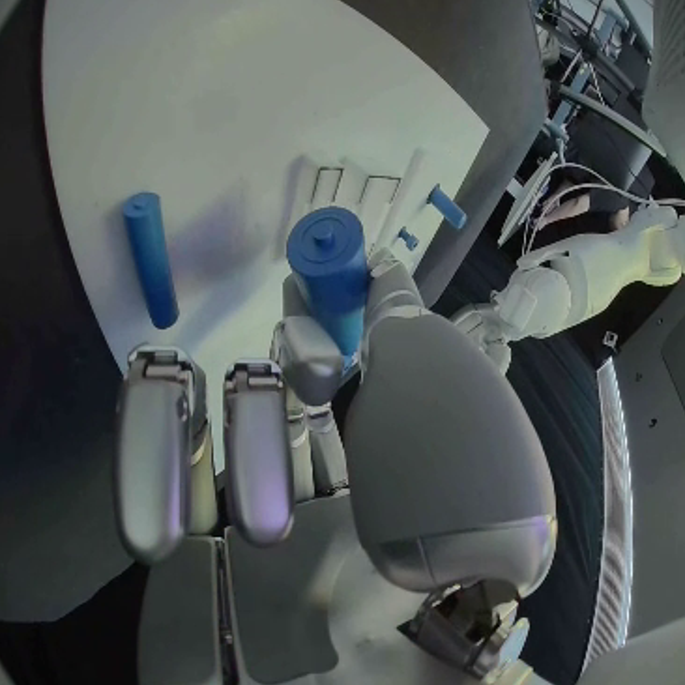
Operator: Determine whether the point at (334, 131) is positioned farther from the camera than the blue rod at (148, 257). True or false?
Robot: True
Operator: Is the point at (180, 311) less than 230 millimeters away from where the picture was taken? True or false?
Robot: True
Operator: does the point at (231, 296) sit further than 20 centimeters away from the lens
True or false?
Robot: False
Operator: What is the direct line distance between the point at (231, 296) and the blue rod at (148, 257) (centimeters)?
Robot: 6.7 centimeters
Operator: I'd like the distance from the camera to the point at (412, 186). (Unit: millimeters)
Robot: 205 millimeters
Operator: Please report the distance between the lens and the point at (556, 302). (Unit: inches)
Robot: 11.4 inches
